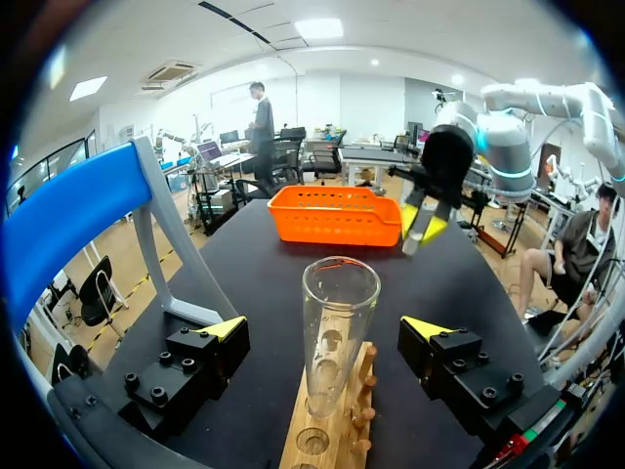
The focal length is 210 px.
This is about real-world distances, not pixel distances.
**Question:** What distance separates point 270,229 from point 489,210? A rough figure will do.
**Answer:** 400 cm.

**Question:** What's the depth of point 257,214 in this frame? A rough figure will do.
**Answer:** 59 cm.

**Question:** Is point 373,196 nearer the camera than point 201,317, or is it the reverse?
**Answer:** Point 201,317.

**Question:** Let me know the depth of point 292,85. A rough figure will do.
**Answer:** 392 cm.

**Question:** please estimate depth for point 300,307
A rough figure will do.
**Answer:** 31 cm.

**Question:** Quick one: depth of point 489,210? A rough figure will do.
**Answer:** 285 cm.

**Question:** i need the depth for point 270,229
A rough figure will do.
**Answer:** 51 cm.

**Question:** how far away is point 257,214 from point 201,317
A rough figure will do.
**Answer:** 39 cm.

